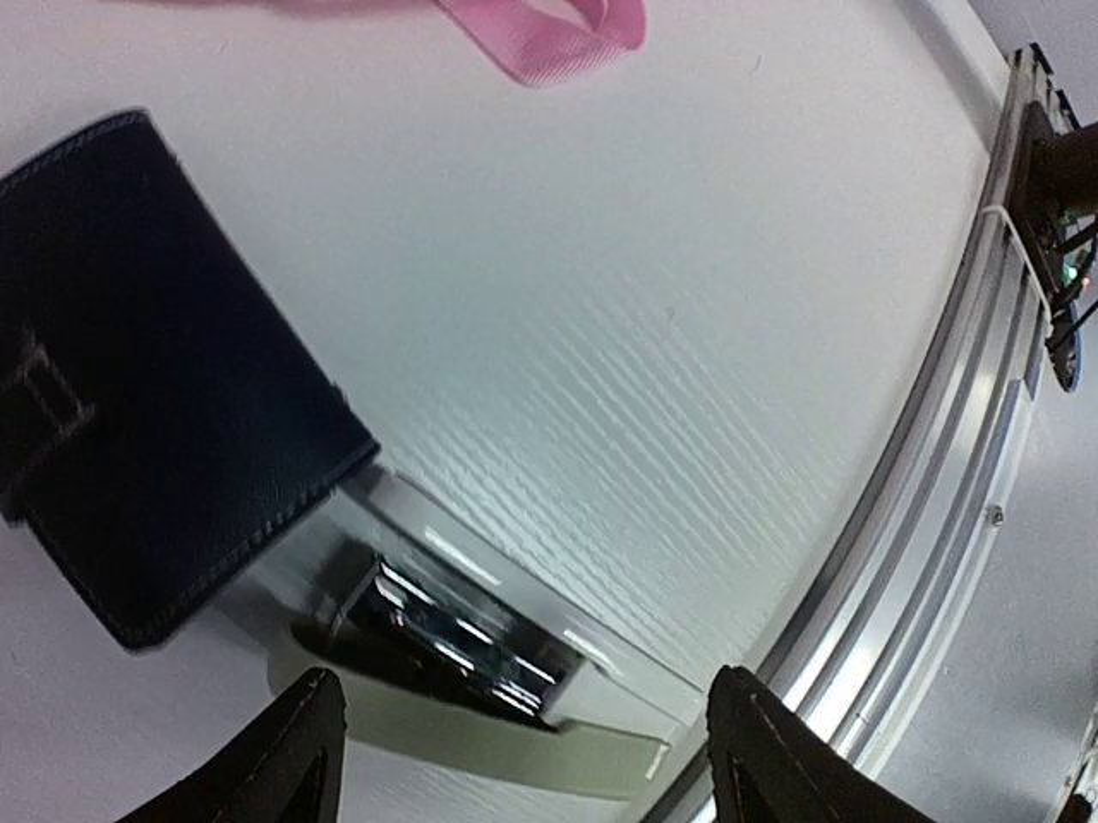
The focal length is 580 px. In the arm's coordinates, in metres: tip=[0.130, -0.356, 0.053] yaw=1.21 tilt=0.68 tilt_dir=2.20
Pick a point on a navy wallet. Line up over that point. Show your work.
Navy wallet: pixel (174, 427)
Where the gripper would land: (459, 629)
Error right in the picture: about -0.065 m
Error up in the picture: about 0.047 m
Picture right, in the arm's axes = (cos(yaw), sin(yaw)) = (cos(1.21), sin(1.21)) = (0.353, 0.936)
Picture up, in the arm's axes = (-sin(yaw), cos(yaw)) = (-0.936, 0.353)
Move = error right * picture right + error up * picture up = -0.065 * (0.353, 0.936) + 0.047 * (-0.936, 0.353) = (-0.067, -0.044) m
Target = tip + move = (0.130, -0.356) + (-0.067, -0.044) = (0.063, -0.400) m
Length of the move = sqrt((-0.067)^2 + (-0.044)^2) = 0.080 m
Lined up already (within 0.02 m)? 0.080 >= 0.02, so no
